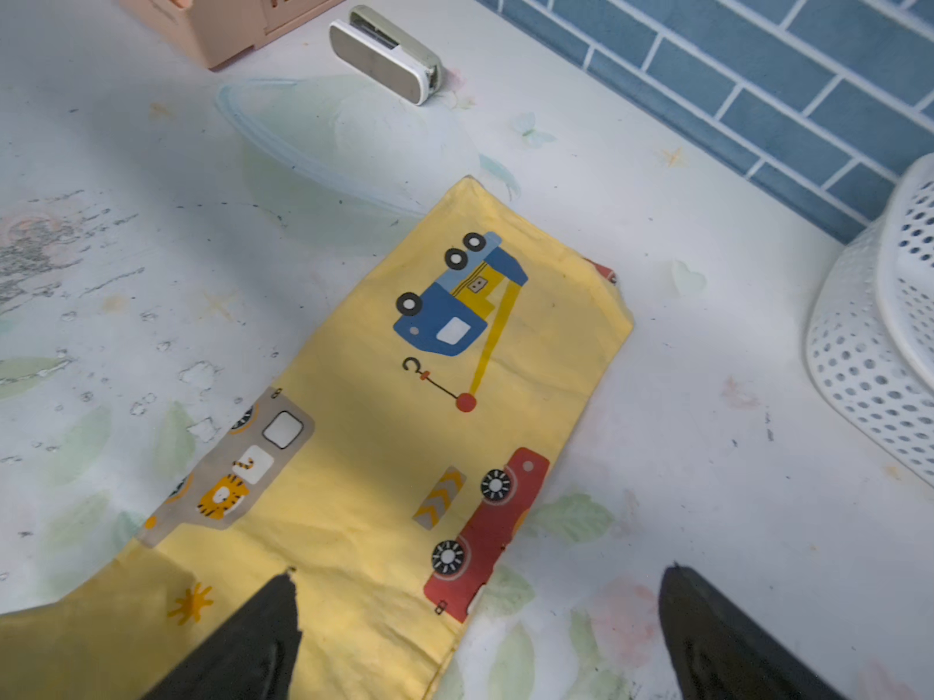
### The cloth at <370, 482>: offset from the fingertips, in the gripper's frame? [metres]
Go 0.066 metres to the left, 0.091 metres down and 0.131 metres forward.

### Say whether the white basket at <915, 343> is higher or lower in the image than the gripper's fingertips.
The white basket at <915, 343> is higher in the image.

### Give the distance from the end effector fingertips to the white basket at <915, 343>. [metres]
It's 0.322 metres.

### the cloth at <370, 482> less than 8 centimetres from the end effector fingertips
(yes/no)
No

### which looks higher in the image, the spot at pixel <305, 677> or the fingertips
The fingertips are higher in the image.

